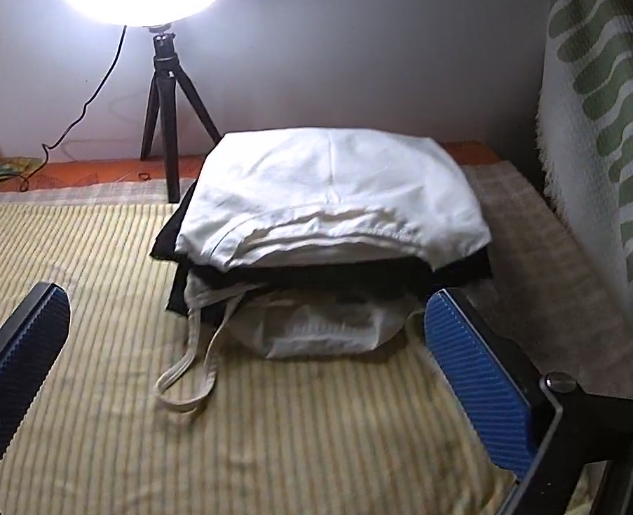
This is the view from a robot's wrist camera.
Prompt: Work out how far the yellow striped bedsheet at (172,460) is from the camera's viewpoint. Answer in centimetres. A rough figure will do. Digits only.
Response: 28

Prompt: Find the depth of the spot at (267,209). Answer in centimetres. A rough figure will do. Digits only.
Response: 38

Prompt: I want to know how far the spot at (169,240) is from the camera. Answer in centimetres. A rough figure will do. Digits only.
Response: 36

